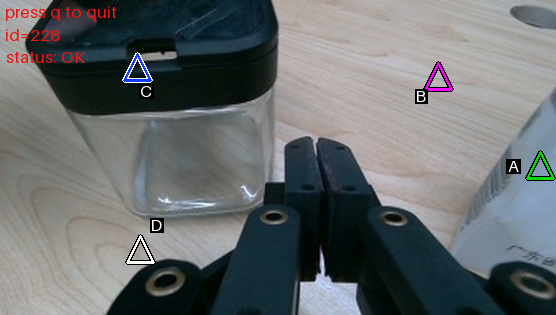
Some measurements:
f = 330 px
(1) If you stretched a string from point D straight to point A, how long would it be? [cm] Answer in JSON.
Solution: {"value_cm": 15.3}
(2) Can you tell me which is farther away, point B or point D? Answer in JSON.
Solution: {"value": "point B"}
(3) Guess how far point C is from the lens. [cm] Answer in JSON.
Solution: {"value_cm": 9.3}
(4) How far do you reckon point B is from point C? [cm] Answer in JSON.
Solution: {"value_cm": 21.1}
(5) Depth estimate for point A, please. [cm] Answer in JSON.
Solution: {"value_cm": 9.9}
